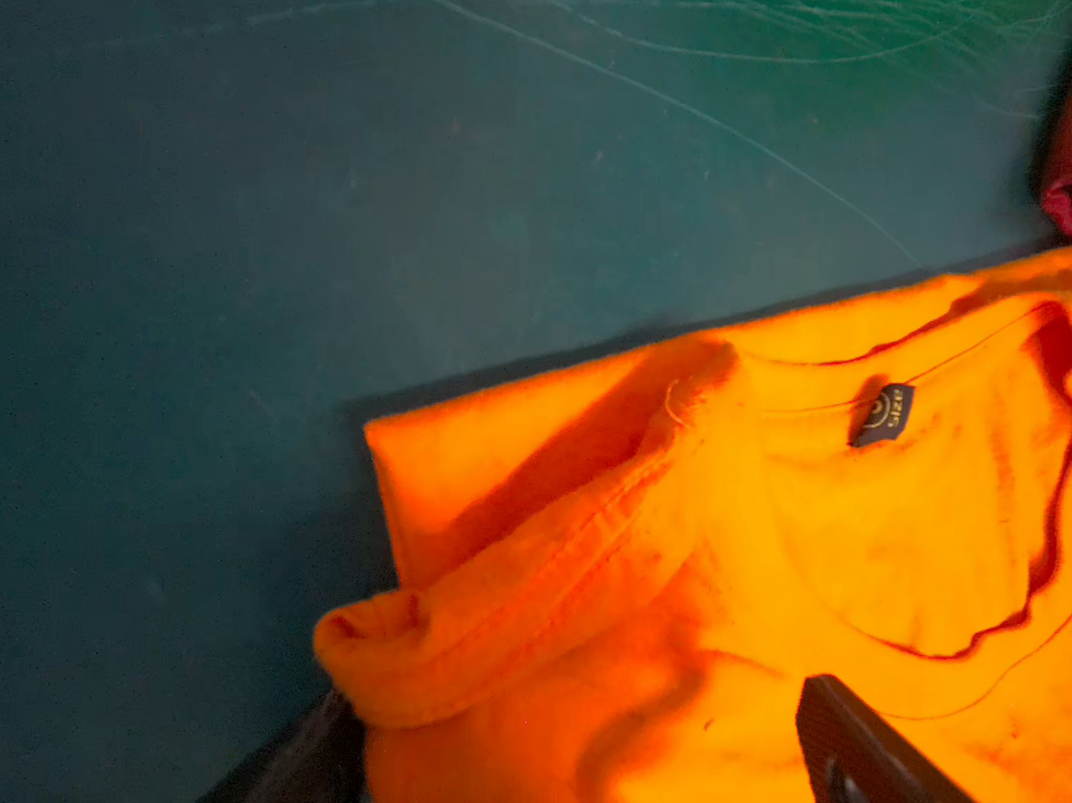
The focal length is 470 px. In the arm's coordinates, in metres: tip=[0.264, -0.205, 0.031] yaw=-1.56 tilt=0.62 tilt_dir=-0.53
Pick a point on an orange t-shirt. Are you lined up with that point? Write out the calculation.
Orange t-shirt: pixel (658, 546)
Going straight down, the gripper lands at: (587, 671)
Offset right in the picture: about 0.014 m
Offset up in the picture: about 0.024 m
Picture right, in the arm's axes = (cos(yaw), sin(yaw)) = (cos(-1.56), sin(-1.56)) = (0.011, -1.000)
Picture up, in the arm's axes = (-sin(yaw), cos(yaw)) = (1.000, 0.011)
Move = offset right * picture right + offset up * picture up = 0.014 * (0.011, -1.000) + 0.024 * (1.000, 0.011) = (0.024, -0.014) m
Goal = tip + move = (0.264, -0.205) + (0.024, -0.014) = (0.288, -0.219) m
Length of the move = sqrt(0.024^2 + (-0.014)^2) = 0.028 m
Lined up (within 0.02 m)? 0.028 >= 0.02, so no
